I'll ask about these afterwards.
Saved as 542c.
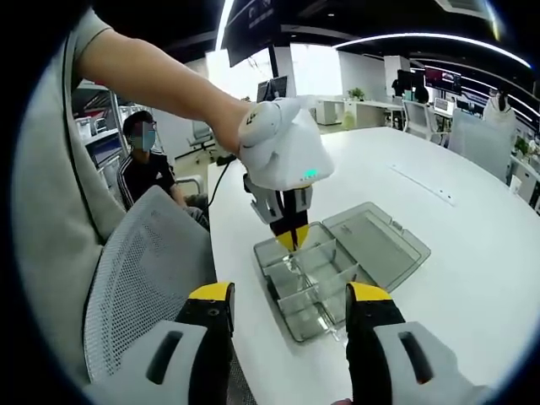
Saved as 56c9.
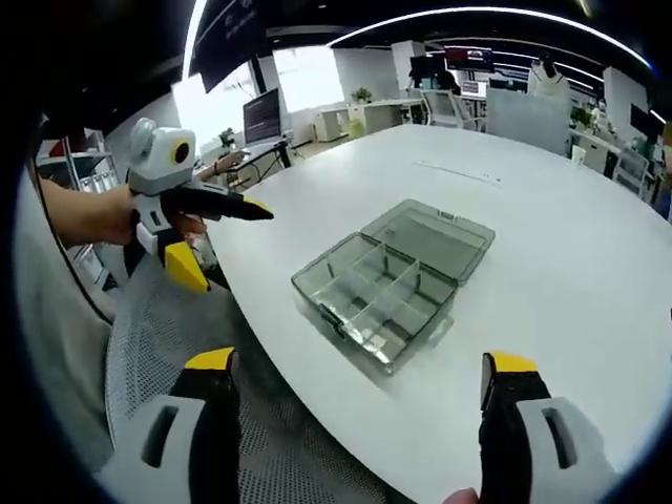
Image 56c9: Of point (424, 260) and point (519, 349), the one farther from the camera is point (424, 260).
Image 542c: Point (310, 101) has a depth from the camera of four thousand two hundred forty-five millimetres.
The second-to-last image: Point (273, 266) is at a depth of two hundred twenty-five millimetres.
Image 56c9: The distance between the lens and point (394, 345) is two hundred twenty-four millimetres.
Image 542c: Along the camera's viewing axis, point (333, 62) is three thousand six hundred ninety-four millimetres out.
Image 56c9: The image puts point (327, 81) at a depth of three thousand eight hundred eighty millimetres.
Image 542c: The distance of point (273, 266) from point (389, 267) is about one hundred eighty-two millimetres.
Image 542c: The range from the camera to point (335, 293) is two hundred twenty-nine millimetres.
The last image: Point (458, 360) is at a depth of one hundred ninety-two millimetres.
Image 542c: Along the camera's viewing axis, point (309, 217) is three hundred seventy-eight millimetres out.
